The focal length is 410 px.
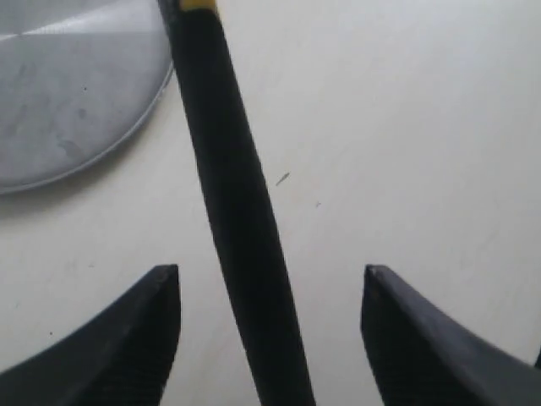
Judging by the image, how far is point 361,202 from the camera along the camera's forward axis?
1.029 ft

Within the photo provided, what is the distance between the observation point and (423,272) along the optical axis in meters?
0.30

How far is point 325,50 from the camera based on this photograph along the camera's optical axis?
1.107ft

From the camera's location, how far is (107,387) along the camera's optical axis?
0.07 meters

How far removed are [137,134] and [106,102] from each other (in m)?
0.04

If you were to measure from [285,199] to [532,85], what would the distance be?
21.6 cm

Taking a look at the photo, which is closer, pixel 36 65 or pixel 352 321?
pixel 352 321

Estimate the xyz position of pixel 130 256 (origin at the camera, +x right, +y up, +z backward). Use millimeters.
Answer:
(-101, -53, -304)

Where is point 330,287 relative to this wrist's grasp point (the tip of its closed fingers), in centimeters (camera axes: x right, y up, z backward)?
(4.2, -4.3, -18.2)

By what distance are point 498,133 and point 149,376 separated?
0.32 m

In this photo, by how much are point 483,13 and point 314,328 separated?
0.938ft

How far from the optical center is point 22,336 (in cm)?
29.2

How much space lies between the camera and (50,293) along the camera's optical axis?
29.8 cm

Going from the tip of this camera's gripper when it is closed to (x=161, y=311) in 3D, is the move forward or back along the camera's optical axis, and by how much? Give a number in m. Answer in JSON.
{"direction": "back", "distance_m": 0.019}

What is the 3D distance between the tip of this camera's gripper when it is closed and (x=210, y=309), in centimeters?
19.2

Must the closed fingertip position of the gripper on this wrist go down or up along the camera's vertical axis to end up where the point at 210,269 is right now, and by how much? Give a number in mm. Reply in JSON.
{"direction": "down", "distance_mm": 30}

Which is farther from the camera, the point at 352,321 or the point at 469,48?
the point at 469,48

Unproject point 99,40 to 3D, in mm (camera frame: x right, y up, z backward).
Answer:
(-135, 115, -335)

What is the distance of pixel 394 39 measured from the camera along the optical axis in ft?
1.11

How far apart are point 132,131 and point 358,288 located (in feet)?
0.66

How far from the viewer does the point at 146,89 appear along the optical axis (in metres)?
0.33

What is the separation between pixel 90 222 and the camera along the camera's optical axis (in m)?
0.31

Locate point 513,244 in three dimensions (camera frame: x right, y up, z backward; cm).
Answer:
(17.9, -4.4, -30.9)

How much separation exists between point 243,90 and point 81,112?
0.414 ft
